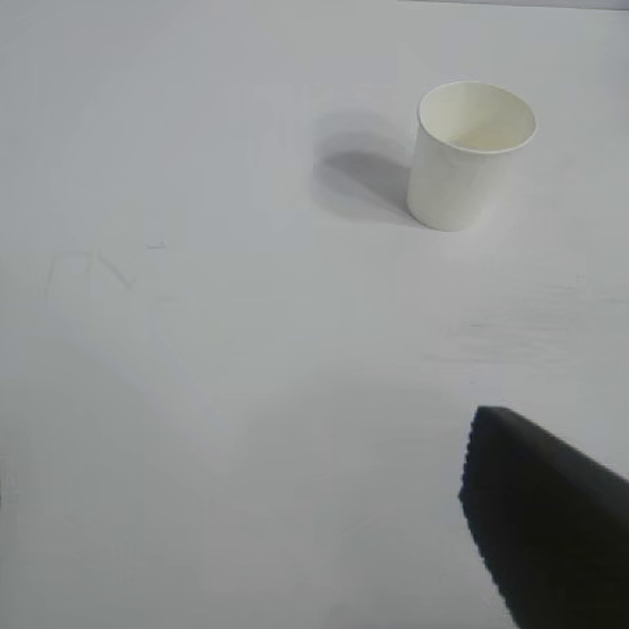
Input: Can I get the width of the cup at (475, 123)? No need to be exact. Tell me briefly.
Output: Width-wise, the cup at (475, 123) comes in at 6 cm.
